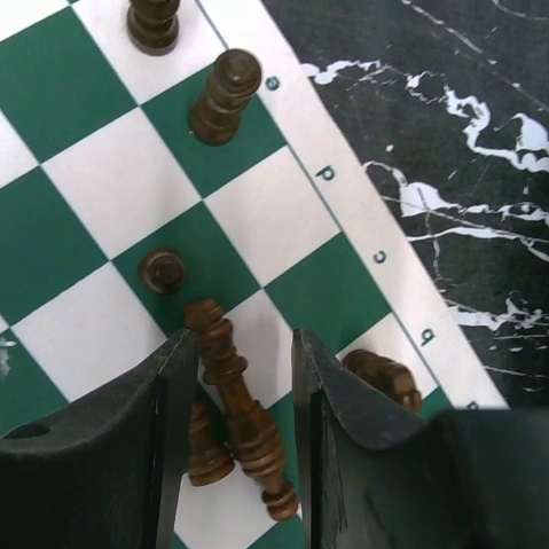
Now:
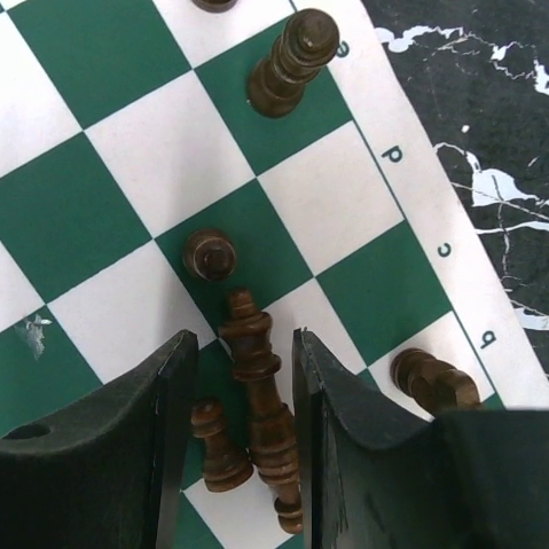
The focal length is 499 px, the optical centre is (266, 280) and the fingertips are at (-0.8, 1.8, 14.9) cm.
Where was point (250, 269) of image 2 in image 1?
[202, 283]
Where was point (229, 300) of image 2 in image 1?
[189, 311]
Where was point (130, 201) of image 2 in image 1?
[86, 227]
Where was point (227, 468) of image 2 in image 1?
[209, 462]
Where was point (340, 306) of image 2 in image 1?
[288, 313]
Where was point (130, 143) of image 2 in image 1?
[83, 174]
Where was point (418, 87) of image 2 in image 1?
[344, 113]
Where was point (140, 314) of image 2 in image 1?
[101, 331]
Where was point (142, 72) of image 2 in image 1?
[92, 110]
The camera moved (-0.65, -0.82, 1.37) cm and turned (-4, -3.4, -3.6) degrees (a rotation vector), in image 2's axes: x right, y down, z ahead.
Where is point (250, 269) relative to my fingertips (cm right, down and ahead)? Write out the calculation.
In image 1: (202, 283)
Lens distortion: small
Without the rotation = (202, 283) rotated by (4, 3.4, 3.6) degrees = (233, 245)
Shift in y = 245 − 269 = -24 px
Pixels from centre = 245 − 280 = -35 px
Depth = (focal length × move down − pixels from centre × move ahead) ÷ shift = (499 × (-0.82) − (-35) × 1.37) ÷ (-24) = (-409.18 − (-47.95)) ÷ (-24) = -361.23 ÷ (-24) = 15.1 cm
Right of the camera = (x − centre x) × depth ÷ focal length = (250 − 266) × 15.1 ÷ 499 = -0.5 cm
Down from the camera = (y − centre y) × depth ÷ focal length = (269 − 280) × 15.1 ÷ 499 = -0.3 cm
From the fingertips = (right, down, depth) − fingertips = (-0.5, -0.3, 15.1) − (-0.8, 1.8, 14.9) = (0.3, -2.1, 0.2) cm
Between the fingers? no
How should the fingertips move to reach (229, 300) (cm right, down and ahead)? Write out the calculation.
In image 1: (189, 311)
Lens distortion: small
Without the rotation = (189, 311) rotated by (4, 3.4, 3.6) degrees = (218, 272)
Shift in y = 272 − 300 = -28 px
Pixels from centre = 272 − 280 = -8 px
Depth = (focal length × move down − pixels from centre × move ahead) ÷ shift = (499 × (-0.82) − (-8) × 1.37) ÷ (-28) = (-409.18 − (-10.96)) ÷ (-28) = -398.22 ÷ (-28) = 14.2 cm
Right of the camera = (x − centre x) × depth ÷ focal length = (229 − 266) × 14.2 ÷ 499 = -1.1 cm
Down from the camera = (y − centre y) × depth ÷ focal length = (300 − 280) × 14.2 ÷ 499 = 0.6 cm
From the fingertips = (right, down, depth) − fingertips = (-1.1, 0.6, 14.2) − (-0.8, 1.8, 14.9) = (-0.3, -1.2, -0.7) cm
Between the fingers? maybe
